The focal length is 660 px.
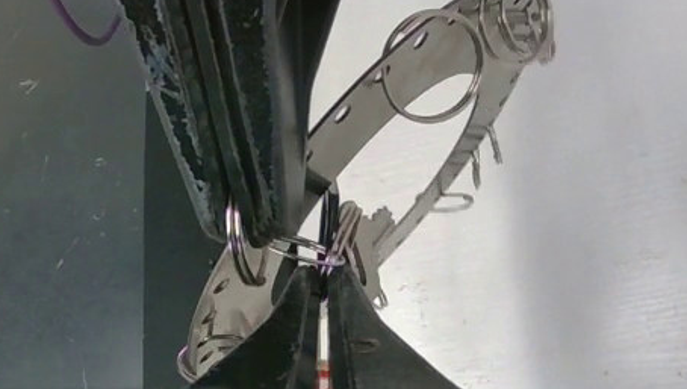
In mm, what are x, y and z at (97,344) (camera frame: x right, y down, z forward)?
(-189, 115, 495)

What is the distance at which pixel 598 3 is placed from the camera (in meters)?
0.37

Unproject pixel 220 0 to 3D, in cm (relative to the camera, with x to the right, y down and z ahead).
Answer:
(-1.7, -2.7, 9.2)

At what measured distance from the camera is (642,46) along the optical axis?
1.157ft

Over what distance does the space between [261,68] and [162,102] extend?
1.7cm

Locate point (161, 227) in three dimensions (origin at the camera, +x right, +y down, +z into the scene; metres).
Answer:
(-0.138, 0.025, 0.489)

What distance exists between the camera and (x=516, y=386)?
0.34 metres

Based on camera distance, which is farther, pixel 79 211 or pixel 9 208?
pixel 9 208

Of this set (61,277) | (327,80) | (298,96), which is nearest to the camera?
(298,96)

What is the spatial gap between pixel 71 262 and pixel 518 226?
0.36 metres

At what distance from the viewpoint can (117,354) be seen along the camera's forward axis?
48.2 cm

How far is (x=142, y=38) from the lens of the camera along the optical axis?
3.80 inches

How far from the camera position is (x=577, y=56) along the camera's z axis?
36.8cm

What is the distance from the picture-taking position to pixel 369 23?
0.44 m

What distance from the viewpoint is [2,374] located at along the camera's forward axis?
0.54 metres

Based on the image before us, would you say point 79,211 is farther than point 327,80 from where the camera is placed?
Yes

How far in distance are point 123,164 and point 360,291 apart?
441 mm

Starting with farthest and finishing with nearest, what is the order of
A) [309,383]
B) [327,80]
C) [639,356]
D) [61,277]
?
1. [61,277]
2. [327,80]
3. [639,356]
4. [309,383]

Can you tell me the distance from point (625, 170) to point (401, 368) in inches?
11.48

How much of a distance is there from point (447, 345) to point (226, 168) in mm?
283

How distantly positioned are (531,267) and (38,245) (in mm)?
416

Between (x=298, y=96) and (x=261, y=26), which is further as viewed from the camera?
(x=298, y=96)

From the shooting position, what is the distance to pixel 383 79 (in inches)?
6.36
